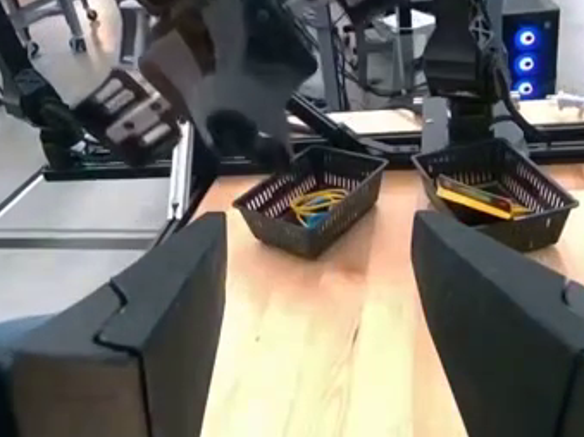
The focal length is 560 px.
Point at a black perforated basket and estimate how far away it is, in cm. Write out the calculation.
Location: (328, 167)
Opposite edges: (260, 240), (373, 158)
Span in the image = √((373 − 260)² + (240 − 158)²) = 140 px
Physical span ≈ 16.8 cm
Distance from the camera = focal length × physical span ÷ span in the image = 560 × 16.8 ÷ 140 = 67.2 cm
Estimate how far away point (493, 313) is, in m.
0.076
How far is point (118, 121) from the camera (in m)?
0.307
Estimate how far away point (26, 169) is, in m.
3.001
